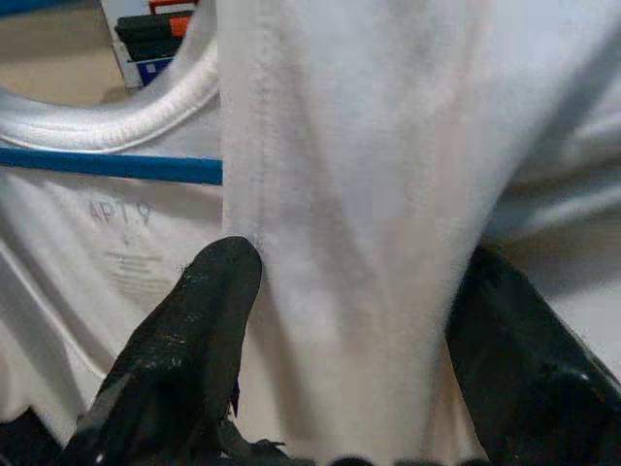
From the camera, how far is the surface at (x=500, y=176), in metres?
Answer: 0.069 m.
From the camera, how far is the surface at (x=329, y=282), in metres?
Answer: 0.110 m.
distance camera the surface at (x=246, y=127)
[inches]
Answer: 3.8 in.
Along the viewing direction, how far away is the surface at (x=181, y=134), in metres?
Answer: 0.126 m.
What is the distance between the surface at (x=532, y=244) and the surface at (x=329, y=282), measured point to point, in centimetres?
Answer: 5.2 cm.
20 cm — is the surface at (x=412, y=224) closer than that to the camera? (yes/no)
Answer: Yes.
